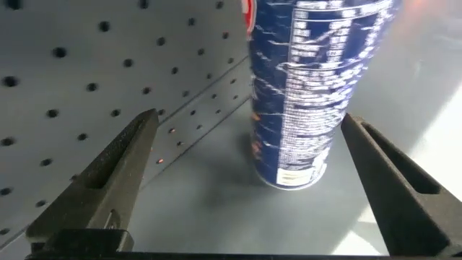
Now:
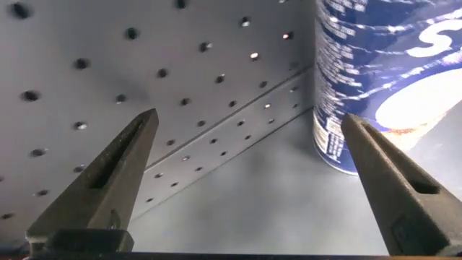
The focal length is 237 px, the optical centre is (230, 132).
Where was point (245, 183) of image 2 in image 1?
[169, 195]
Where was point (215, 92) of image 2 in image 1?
[124, 114]
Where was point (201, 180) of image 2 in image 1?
hidden
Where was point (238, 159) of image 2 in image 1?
[161, 175]
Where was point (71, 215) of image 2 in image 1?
on the gripper
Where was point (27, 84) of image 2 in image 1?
out of view
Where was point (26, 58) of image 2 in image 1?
out of view
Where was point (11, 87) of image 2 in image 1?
out of view
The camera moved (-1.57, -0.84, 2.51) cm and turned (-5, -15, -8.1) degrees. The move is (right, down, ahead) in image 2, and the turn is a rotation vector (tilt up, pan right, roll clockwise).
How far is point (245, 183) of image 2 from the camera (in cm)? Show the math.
Same point in image 1: (169, 195)
Lens distortion: small
With the camera's turn undone = (169, 195) rotated by (5, 15, 8.1) degrees = (226, 167)
Disparity in x = 226 - 245 = -19 px
Pixels from centre = 226 - 230 = -4 px
Depth = (focal length * move right - pixels from centre * move ahead) / disparity = (237 * (-1.57) - (-4) * 2.51) / (-19) = (-372.09 - (-10.04)) / (-19) = -362.05 / (-19) = 19.1 cm
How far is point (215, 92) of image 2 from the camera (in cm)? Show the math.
Same point in image 1: (124, 114)
Lens distortion: small
With the camera's turn undone = (124, 114) rotated by (5, 15, 8.1) degrees = (196, 85)
Disparity in x = 196 - 215 = -19 px
Pixels from centre = 196 - 230 = -34 px
Depth = (focal length * move right - pixels from centre * move ahead) / disparity = (237 * (-1.57) - (-34) * 2.51) / (-19) = (-372.09 - (-85.34)) / (-19) = -286.75 / (-19) = 15.1 cm
